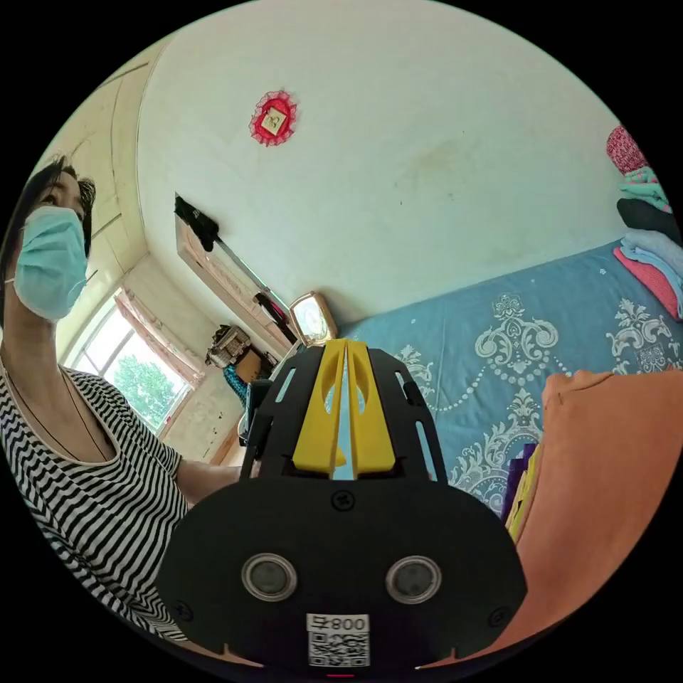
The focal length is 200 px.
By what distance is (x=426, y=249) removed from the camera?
0.805 meters

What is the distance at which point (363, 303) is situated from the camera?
1.250 meters

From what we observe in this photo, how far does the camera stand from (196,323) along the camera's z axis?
299.3 centimetres

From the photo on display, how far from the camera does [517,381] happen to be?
41.3 cm

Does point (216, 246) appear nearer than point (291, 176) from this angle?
No

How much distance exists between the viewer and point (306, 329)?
5.144 ft

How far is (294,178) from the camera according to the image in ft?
2.509

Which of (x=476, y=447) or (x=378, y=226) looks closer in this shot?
(x=476, y=447)

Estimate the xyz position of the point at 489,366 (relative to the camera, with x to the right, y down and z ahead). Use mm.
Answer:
(437, 56, 511)

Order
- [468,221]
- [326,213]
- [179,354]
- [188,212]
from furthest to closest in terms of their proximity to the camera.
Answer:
[179,354] > [188,212] > [326,213] > [468,221]

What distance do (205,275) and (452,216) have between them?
2760 mm

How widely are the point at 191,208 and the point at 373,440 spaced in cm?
212.9

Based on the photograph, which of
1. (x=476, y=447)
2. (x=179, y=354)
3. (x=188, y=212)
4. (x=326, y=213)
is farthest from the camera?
(x=179, y=354)

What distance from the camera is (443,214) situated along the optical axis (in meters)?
0.649

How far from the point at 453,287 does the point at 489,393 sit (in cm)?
60.7

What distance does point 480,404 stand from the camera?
1.499 ft

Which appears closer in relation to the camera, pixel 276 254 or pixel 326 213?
pixel 326 213

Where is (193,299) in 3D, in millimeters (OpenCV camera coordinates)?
(-2651, -830, 2872)

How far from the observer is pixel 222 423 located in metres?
3.122

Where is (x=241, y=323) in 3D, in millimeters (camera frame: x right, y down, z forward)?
(-1443, -333, 2568)

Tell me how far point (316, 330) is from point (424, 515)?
4.828ft

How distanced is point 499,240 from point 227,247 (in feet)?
6.169

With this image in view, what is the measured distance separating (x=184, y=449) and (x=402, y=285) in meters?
4.138
